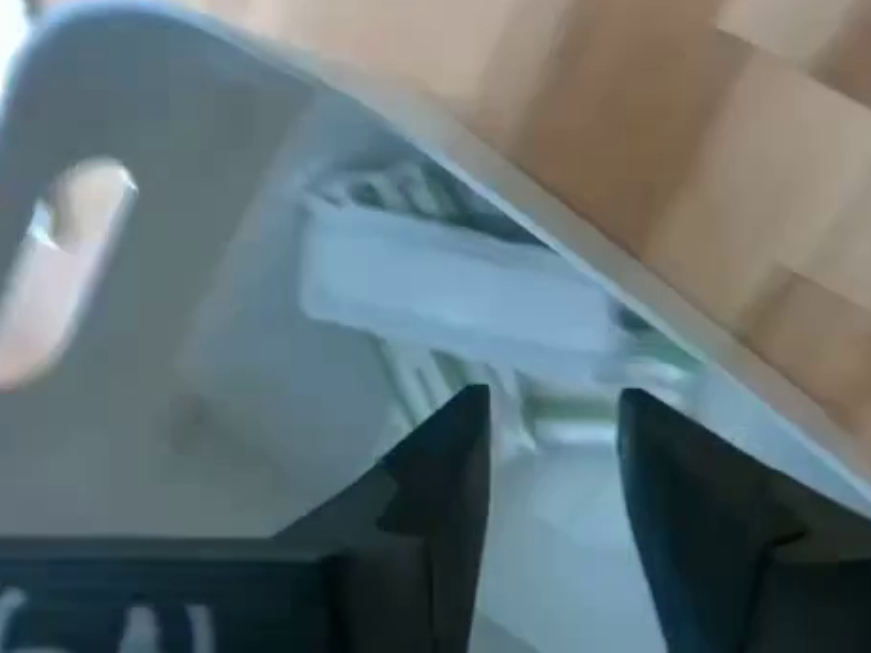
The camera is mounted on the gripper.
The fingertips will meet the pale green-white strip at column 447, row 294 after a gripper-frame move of 26 mm left, 5 mm up and 58 mm forward.
